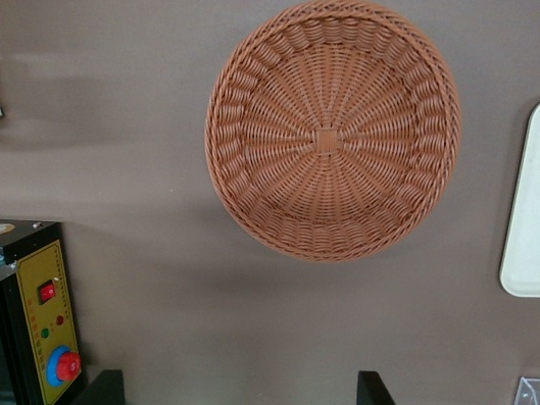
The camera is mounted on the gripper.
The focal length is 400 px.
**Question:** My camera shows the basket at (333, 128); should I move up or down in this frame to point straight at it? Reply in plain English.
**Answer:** Move the hand up.

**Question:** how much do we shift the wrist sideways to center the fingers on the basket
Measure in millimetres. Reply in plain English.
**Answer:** My estimate is 89 mm to the right.

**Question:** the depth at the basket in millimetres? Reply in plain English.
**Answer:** It's 492 mm away.

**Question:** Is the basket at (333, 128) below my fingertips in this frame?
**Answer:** No.

